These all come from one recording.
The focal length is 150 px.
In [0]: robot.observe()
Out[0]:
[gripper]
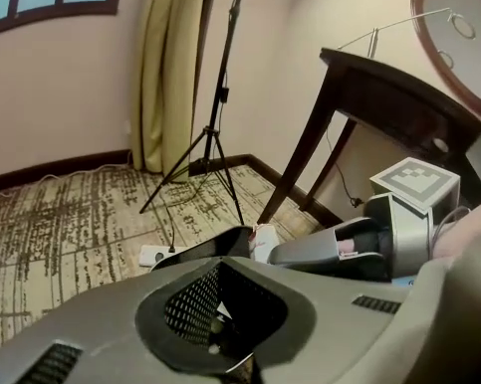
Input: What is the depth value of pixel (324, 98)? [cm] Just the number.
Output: 30.3
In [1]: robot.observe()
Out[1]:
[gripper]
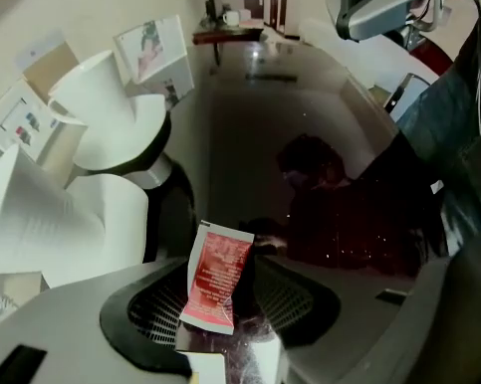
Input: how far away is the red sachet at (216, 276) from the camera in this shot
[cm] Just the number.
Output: 9.2
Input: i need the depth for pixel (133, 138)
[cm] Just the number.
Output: 13.6
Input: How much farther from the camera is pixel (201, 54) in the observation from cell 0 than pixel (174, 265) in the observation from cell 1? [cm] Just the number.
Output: 42.8
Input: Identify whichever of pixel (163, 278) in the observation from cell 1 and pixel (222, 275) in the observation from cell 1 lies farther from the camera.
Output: pixel (222, 275) in the observation from cell 1
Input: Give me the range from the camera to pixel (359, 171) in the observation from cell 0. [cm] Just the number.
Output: 68.7
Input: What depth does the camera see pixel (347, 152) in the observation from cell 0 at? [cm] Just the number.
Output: 71.1
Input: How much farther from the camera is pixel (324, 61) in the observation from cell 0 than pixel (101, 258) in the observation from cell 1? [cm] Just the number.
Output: 17.2
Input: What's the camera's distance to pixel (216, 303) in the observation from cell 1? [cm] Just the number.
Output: 8.5
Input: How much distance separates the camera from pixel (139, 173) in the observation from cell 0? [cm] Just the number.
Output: 80.1
